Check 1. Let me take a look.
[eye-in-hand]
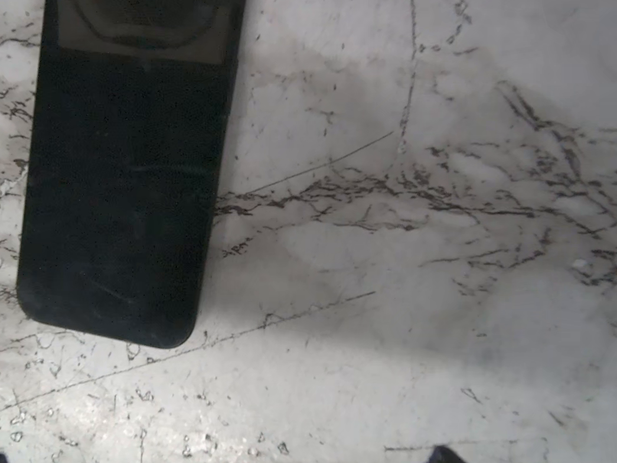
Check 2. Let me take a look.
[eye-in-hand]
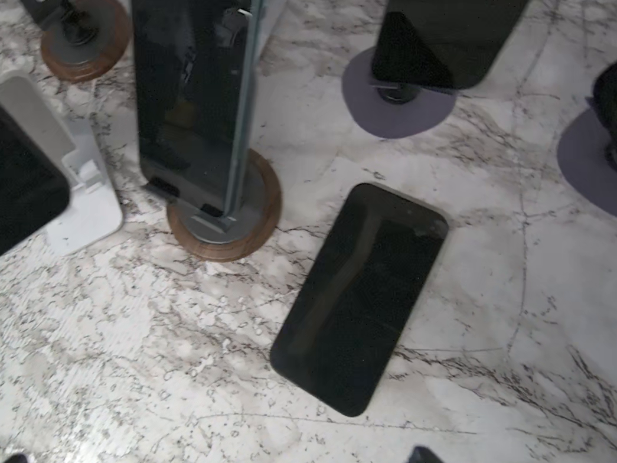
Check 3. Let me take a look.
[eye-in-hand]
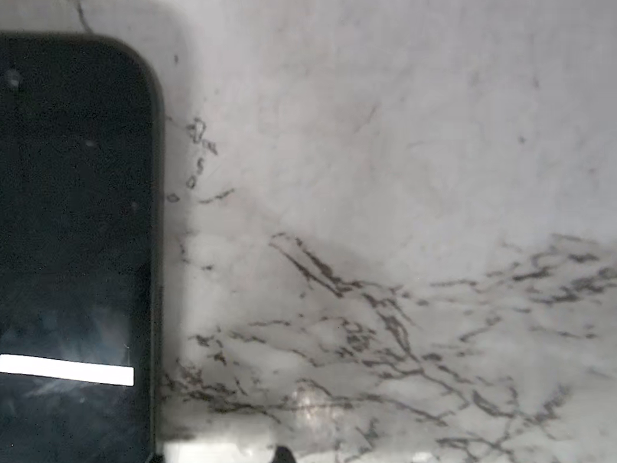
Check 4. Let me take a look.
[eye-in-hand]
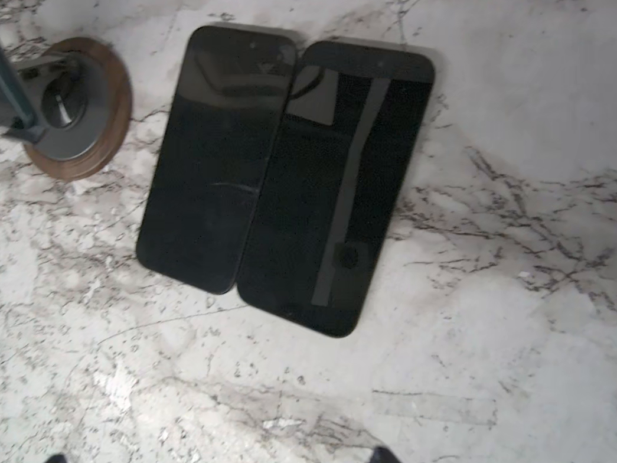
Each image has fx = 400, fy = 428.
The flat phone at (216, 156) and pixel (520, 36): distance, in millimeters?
165 millimetres
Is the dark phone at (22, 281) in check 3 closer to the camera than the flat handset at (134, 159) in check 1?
yes
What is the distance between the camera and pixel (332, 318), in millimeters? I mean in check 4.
226 millimetres
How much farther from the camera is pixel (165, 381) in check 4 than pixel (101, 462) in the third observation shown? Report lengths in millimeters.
150 millimetres
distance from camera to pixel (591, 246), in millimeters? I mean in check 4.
228 millimetres
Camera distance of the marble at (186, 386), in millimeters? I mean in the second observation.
272 millimetres
